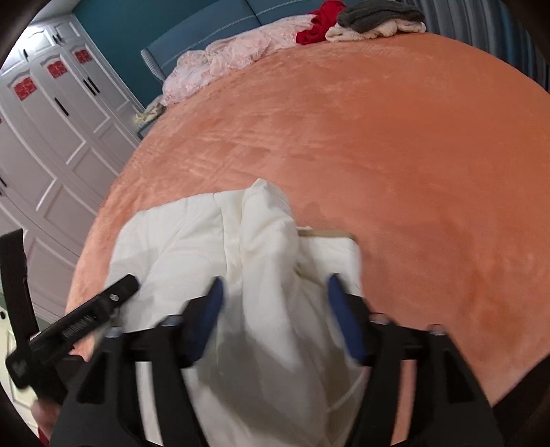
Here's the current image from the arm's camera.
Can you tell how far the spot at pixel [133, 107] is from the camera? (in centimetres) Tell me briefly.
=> 152 cm or so.
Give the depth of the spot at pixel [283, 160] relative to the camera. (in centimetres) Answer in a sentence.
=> The camera is 28 cm from the spot at pixel [283, 160].
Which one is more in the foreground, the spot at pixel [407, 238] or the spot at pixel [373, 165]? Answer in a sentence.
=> The spot at pixel [407, 238] is nearer the lens.
